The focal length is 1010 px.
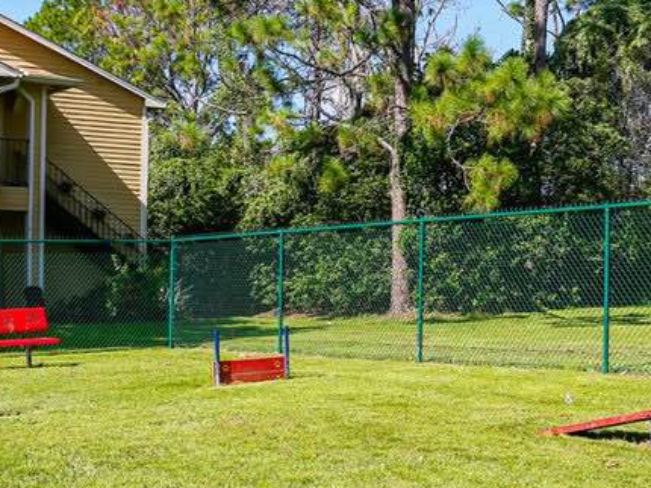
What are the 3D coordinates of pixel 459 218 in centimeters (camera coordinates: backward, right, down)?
(-1456, 191, -35)

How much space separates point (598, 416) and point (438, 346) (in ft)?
25.3

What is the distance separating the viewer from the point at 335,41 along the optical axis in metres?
26.0

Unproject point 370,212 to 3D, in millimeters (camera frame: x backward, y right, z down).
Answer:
(-29182, 1273, -885)

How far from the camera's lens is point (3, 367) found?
14558 mm

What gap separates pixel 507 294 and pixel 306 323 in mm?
4936

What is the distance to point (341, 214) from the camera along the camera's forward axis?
95.5ft

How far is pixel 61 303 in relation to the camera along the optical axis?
23818 millimetres

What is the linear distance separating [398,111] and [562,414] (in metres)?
15.6

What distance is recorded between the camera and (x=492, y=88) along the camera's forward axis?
21.1 metres

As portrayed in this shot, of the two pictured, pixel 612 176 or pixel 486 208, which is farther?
pixel 612 176

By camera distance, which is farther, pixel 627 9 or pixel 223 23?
pixel 627 9

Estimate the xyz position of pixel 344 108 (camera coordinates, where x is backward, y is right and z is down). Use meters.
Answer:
(-30.16, 0.55, -4.01)

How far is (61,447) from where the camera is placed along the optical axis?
26.4ft

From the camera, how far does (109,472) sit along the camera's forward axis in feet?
23.3

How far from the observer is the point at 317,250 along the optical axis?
2419 centimetres

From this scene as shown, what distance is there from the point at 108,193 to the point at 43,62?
372 cm

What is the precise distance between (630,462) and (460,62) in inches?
603

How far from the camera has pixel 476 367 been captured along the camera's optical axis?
14.4 m

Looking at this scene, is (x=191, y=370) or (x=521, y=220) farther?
(x=521, y=220)

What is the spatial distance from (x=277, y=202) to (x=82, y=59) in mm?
7180

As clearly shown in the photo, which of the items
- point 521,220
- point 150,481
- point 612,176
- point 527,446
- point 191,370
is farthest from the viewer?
point 612,176

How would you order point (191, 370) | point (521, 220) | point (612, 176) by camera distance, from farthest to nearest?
point (612, 176)
point (521, 220)
point (191, 370)
